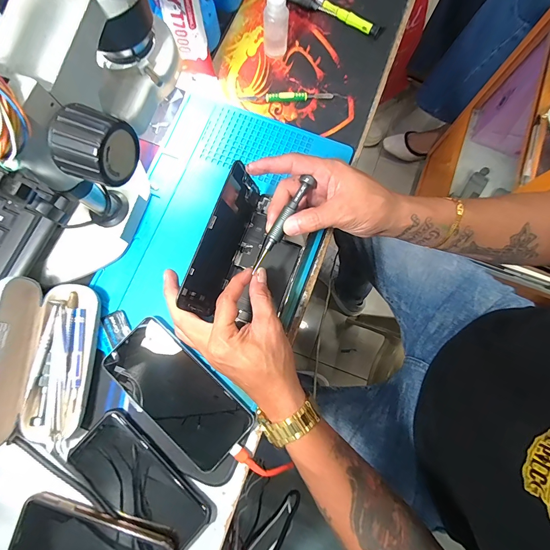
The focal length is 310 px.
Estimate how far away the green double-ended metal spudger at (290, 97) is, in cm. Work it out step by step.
Edges: (239, 97), (342, 97)
True span parallel to the image plane: about 13.4 cm
Span in the image = 342 - 239 = 103 px
Distance = focal length * true span / span in the image = 310 * 13.4 / 103 = 40.3 cm
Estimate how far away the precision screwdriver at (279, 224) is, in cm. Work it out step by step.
Edges: (311, 176), (254, 273)
True span parallel to the image plane: about 11.2 cm
Span in the image = sqrt((311 - 254)^2 + (273 - 176)^2) = 113 px
Distance = focal length * true span / span in the image = 310 * 11.2 / 113 = 30.7 cm
